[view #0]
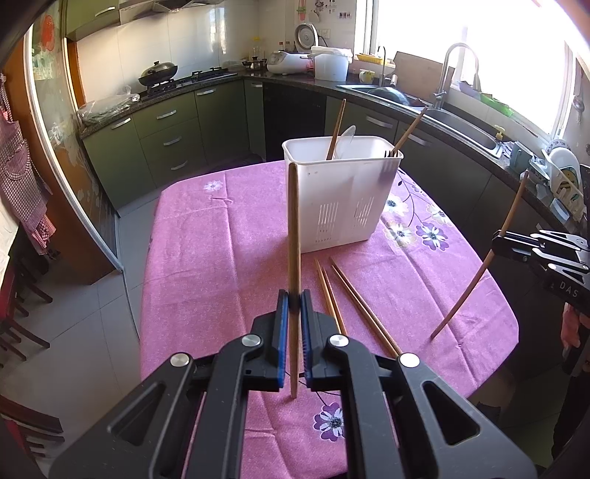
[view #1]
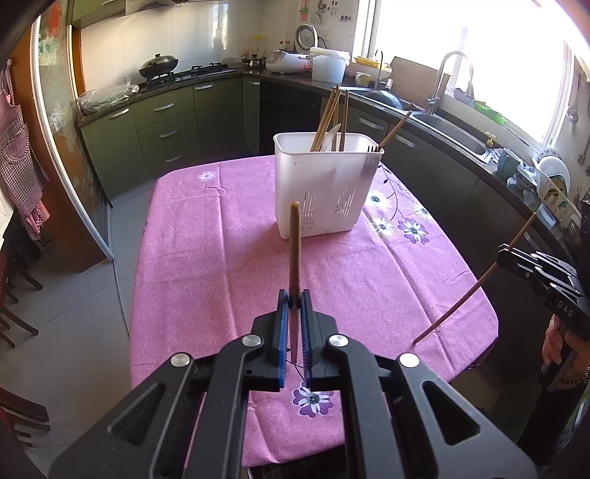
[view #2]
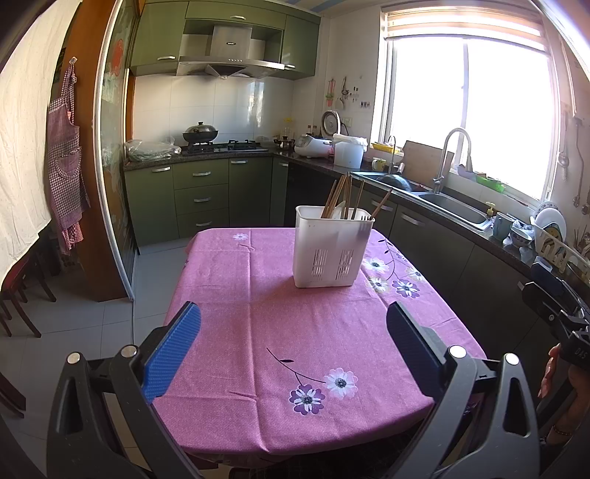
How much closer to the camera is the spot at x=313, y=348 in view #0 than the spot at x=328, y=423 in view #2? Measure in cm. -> 14.1
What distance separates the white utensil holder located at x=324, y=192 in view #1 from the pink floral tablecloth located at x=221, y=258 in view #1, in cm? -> 18.2
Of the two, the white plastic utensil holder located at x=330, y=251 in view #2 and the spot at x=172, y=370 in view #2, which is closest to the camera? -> spot at x=172, y=370 in view #2
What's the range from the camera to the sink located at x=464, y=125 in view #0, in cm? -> 76.0
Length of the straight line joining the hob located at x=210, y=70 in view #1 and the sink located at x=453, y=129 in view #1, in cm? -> 181.1
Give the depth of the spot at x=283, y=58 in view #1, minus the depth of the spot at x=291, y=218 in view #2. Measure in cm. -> -70.8
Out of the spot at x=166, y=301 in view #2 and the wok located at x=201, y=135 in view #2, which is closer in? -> spot at x=166, y=301 in view #2
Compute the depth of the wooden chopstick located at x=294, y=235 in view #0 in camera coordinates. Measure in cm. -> 11.4
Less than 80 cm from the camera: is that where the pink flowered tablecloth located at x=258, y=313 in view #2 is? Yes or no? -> Yes.
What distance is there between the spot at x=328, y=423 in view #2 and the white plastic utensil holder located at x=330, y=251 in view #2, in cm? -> 29.8
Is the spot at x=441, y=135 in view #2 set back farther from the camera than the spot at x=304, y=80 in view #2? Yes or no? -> No.
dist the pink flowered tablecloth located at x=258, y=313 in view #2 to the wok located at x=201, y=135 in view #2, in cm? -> 177.3
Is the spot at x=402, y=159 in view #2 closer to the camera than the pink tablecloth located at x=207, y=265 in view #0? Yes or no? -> No.
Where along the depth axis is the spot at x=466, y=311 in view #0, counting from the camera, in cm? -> 26.8
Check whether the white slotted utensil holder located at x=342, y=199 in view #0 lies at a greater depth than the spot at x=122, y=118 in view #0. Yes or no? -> No.
